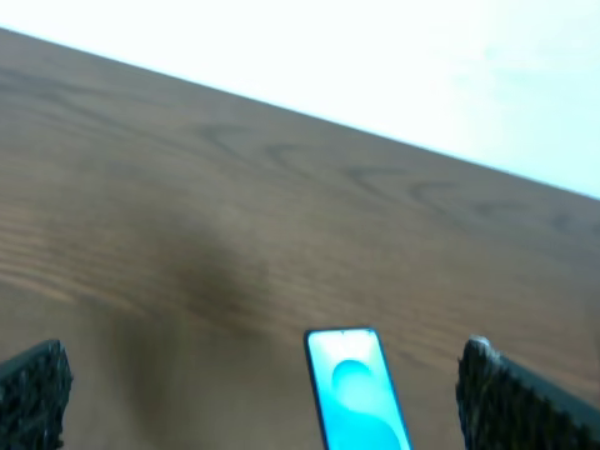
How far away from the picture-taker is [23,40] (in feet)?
1.618

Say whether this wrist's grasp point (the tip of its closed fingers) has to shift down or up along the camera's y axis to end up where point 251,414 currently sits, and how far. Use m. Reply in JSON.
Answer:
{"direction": "down", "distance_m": 0.118}

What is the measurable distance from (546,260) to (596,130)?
0.209 metres

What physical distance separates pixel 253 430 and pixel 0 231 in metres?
0.277

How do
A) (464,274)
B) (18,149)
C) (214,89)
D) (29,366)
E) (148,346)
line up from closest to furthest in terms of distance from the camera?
1. (29,366)
2. (148,346)
3. (18,149)
4. (464,274)
5. (214,89)

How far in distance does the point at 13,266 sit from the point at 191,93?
31.3 cm

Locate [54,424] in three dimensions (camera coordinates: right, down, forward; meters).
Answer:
(-0.055, 0.044, 0.086)

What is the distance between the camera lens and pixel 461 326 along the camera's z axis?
0.446m

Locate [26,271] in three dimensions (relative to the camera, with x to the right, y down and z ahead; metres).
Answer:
(-0.232, 0.040, 0.327)

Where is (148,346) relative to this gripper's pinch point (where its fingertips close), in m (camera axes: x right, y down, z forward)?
(-0.118, 0.067, 0.231)

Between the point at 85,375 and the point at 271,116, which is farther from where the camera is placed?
the point at 271,116

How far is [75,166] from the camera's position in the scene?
0.406 metres

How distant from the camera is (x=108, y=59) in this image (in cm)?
52.1

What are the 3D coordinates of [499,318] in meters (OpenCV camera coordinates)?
(0.223, 0.105, 0.471)

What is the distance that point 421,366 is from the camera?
400mm

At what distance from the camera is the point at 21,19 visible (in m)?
0.488

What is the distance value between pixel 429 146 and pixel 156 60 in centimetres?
41.2

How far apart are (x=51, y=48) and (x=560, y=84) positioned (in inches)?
26.09

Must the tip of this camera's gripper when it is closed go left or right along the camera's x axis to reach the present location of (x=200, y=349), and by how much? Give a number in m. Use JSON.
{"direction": "left", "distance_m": 0.077}

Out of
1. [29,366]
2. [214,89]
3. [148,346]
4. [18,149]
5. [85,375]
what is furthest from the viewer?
[214,89]

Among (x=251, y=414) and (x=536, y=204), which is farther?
(x=536, y=204)

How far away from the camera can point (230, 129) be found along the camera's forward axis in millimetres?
516

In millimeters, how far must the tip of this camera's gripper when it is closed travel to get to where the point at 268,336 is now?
280

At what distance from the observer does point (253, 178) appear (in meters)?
0.477

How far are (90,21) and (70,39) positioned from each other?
0.138 ft

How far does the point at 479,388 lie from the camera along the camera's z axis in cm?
9.3

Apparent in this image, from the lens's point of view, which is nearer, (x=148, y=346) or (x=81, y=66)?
(x=148, y=346)
